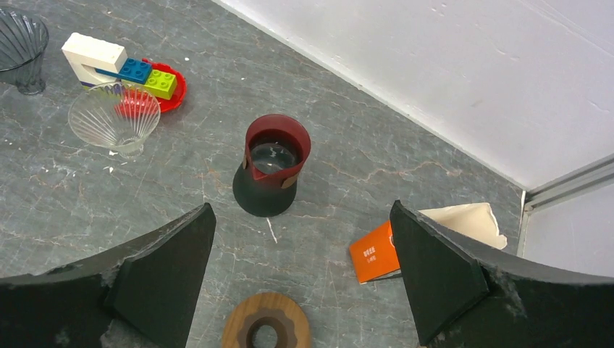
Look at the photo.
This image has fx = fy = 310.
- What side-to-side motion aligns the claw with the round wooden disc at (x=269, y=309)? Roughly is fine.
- Left 4 centimetres.
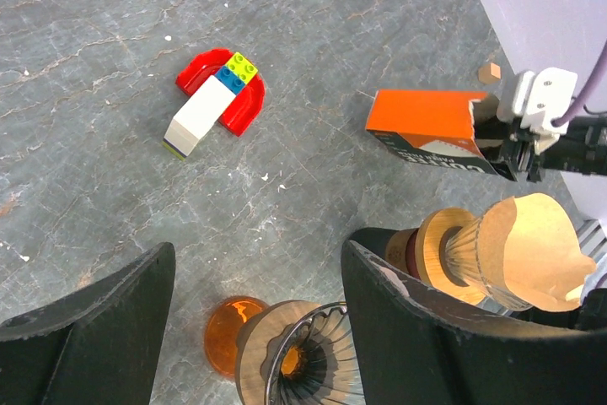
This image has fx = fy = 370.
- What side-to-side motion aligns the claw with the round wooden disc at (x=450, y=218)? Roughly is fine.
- Right 19 centimetres.
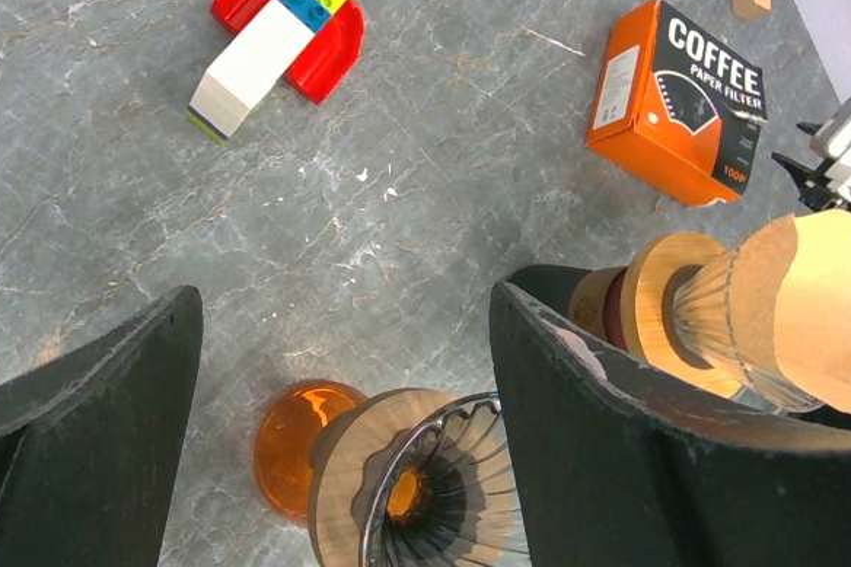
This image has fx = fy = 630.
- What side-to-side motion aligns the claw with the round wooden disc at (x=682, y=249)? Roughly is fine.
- Right 20 centimetres.
